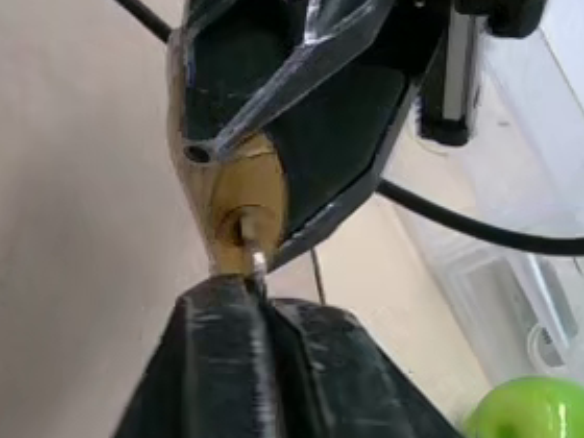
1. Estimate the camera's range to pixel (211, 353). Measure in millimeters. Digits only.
76
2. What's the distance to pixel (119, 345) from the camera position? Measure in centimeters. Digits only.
27
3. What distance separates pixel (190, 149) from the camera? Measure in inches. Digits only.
4
